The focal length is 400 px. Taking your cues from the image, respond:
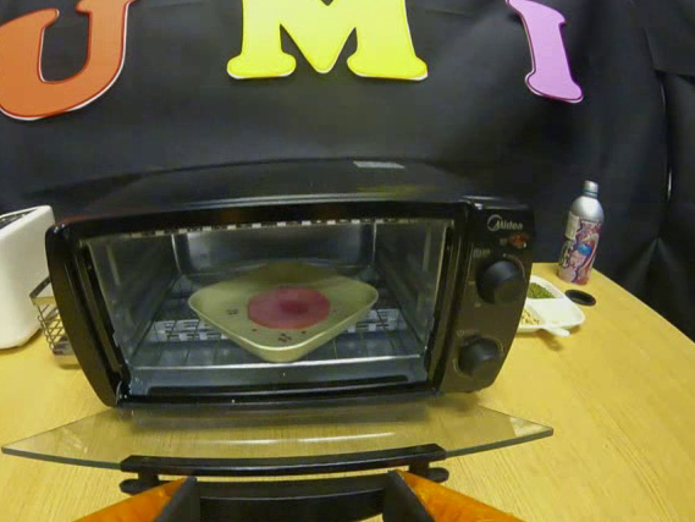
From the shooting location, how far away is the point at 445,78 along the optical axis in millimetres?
615

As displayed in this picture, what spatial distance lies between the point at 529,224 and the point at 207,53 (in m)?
0.572

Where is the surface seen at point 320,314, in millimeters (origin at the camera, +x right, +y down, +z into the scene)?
(-23, 53, 334)

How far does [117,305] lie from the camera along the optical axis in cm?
25.6

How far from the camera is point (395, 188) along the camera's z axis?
26.3cm

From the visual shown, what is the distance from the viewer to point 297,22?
545mm

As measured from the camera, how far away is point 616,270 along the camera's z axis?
837mm

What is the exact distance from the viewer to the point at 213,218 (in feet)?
0.721

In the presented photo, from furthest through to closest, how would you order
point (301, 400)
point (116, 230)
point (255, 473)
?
point (301, 400) → point (116, 230) → point (255, 473)

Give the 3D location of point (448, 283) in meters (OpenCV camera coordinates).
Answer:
(0.071, 0.016, 0.265)

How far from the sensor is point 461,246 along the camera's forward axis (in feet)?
0.832

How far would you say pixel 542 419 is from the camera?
0.291m

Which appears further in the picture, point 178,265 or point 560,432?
point 178,265

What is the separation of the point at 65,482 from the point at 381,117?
68.6cm

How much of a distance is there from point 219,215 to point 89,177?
49.0 cm

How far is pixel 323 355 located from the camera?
1.008 feet

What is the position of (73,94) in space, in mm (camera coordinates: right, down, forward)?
(-438, -348, 488)

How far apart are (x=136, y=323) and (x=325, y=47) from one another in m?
0.567

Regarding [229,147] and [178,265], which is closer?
[178,265]

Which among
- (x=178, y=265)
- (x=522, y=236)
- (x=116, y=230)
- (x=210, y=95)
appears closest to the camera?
(x=116, y=230)

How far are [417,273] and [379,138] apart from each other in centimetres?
39.5

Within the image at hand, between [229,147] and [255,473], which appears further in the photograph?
[229,147]

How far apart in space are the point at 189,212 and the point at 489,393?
30.4 cm
